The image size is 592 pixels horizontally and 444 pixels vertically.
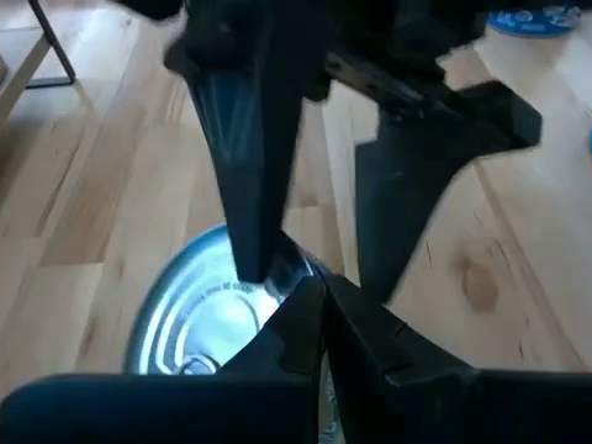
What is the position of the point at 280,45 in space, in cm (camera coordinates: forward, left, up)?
(10.1, 0.4, 4.5)

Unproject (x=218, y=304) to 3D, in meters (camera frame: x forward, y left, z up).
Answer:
(0.135, 0.026, -0.028)

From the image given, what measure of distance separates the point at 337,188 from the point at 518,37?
0.754 ft

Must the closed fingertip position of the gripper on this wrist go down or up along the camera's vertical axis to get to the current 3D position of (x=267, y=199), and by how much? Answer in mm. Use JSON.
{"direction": "up", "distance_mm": 27}

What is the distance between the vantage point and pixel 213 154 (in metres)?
0.127

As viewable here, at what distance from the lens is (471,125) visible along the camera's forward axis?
14.6cm

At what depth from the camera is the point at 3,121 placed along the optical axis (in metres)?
0.246

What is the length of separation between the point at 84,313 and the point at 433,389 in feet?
0.657

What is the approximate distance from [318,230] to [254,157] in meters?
0.118

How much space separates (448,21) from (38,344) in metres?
0.224

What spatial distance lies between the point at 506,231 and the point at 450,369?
18.5cm

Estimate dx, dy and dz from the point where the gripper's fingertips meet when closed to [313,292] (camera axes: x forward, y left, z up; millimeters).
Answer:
(-18, 4, 4)

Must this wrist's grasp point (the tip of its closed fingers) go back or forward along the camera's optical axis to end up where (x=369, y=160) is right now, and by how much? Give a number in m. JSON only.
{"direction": "forward", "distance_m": 0.064}

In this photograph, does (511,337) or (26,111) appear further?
(26,111)

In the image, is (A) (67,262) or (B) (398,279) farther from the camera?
(A) (67,262)

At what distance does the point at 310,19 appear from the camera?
100 mm

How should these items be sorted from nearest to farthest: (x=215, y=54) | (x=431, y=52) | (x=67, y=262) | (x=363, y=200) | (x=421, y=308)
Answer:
1. (x=215, y=54)
2. (x=431, y=52)
3. (x=363, y=200)
4. (x=421, y=308)
5. (x=67, y=262)

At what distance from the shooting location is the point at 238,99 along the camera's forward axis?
124 millimetres

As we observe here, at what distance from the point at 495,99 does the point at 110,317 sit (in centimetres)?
20.1

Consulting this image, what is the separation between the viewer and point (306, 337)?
6.9 centimetres

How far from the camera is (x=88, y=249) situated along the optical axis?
22.5cm

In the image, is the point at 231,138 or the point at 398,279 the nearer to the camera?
the point at 231,138

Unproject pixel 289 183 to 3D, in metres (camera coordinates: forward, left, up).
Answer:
(0.116, 0.002, 0.011)

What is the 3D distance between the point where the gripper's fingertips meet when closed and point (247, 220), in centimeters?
3.1

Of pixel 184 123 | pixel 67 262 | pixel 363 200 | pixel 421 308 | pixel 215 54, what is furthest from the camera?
pixel 184 123

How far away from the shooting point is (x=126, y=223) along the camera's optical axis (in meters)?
0.235

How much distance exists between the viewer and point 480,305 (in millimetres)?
192
